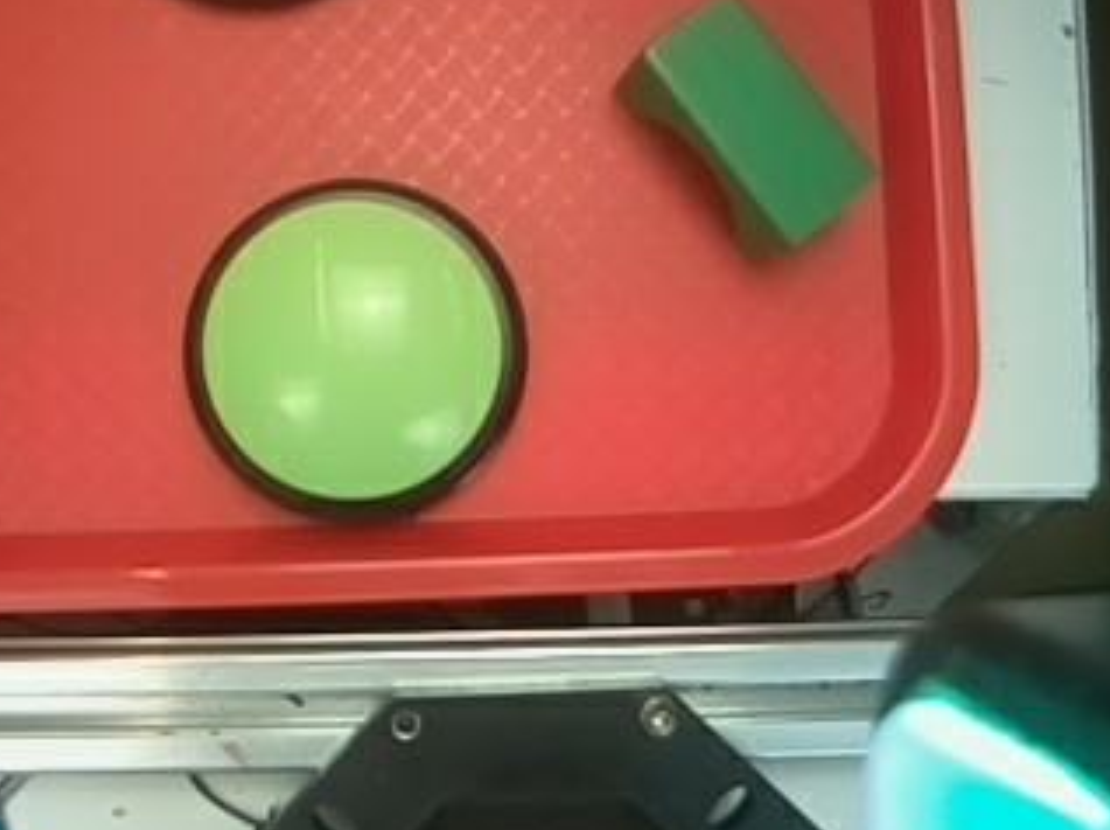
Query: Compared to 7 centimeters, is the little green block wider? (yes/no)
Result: No.
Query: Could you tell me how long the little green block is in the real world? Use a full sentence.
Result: A ruler laid along the little green block would read about 6.7 centimeters.
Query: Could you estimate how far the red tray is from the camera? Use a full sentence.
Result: The z-distance from the camera to the red tray is 30.7 centimeters.
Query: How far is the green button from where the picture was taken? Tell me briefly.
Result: The depth of the green button is 28.0 centimeters.
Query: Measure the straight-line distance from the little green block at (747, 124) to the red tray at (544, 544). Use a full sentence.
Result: The distance separating the little green block and the red tray is roughly 12.3 centimeters.
